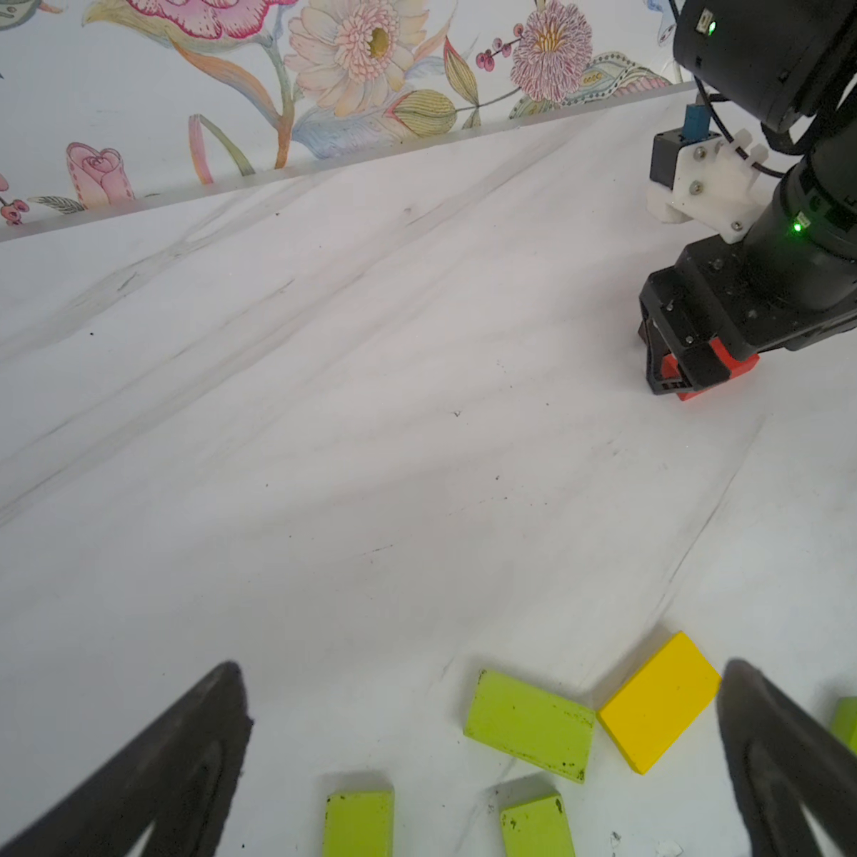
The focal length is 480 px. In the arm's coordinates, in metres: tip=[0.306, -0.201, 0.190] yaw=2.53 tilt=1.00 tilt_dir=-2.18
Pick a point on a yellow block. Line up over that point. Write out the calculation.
Yellow block: pixel (669, 691)
Going straight down, the gripper lands at: (481, 712)
Error right in the picture: about 0.095 m
Error up in the picture: about 0.008 m
Picture right, in the arm's axes = (cos(yaw), sin(yaw)) = (cos(2.53), sin(2.53)) = (-0.819, 0.574)
Picture up, in the arm's axes = (-sin(yaw), cos(yaw)) = (-0.574, -0.819)
Move = error right * picture right + error up * picture up = 0.095 * (-0.819, 0.574) + 0.008 * (-0.574, -0.819) = (-0.082, 0.048) m
Goal = tip + move = (0.306, -0.201) + (-0.082, 0.048) = (0.224, -0.153) m
Length of the move = sqrt((-0.082)^2 + 0.048^2) = 0.095 m
Lined up already (within 0.02 m)? 0.095 >= 0.02, so no
